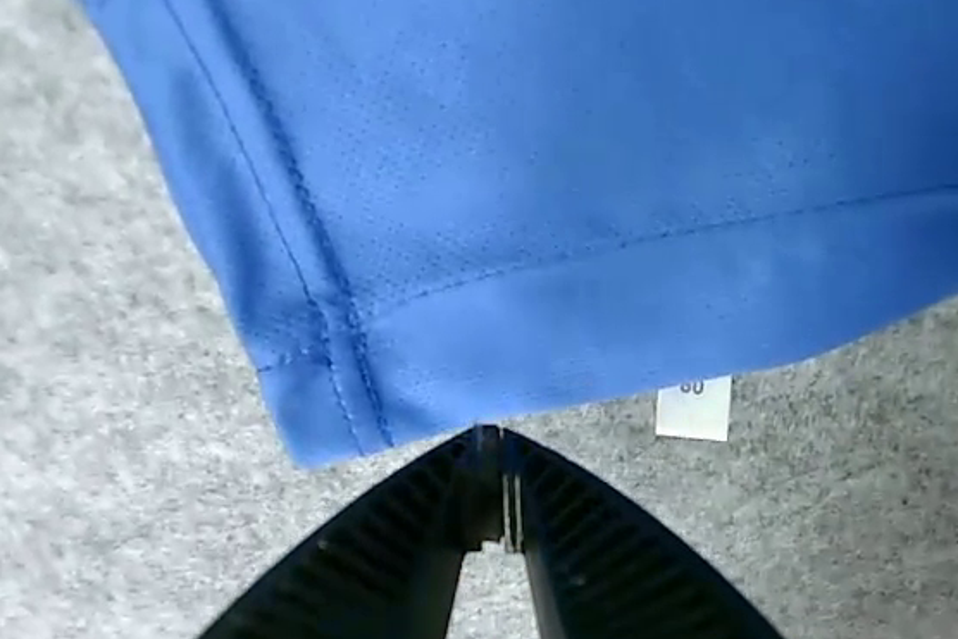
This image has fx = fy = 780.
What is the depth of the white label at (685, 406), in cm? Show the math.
Physical size ≈ 1.5 cm
Edge pixels: (655, 404), (729, 409)
Apparent size = √((729 - 655)² + (409 - 404)²) = 74 px
Depth = focal length × physical size / apparent size = 780 × 1.5 / 74 = 15.8 cm
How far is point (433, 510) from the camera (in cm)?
11.0
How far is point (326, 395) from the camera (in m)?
0.145
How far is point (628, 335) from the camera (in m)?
0.142
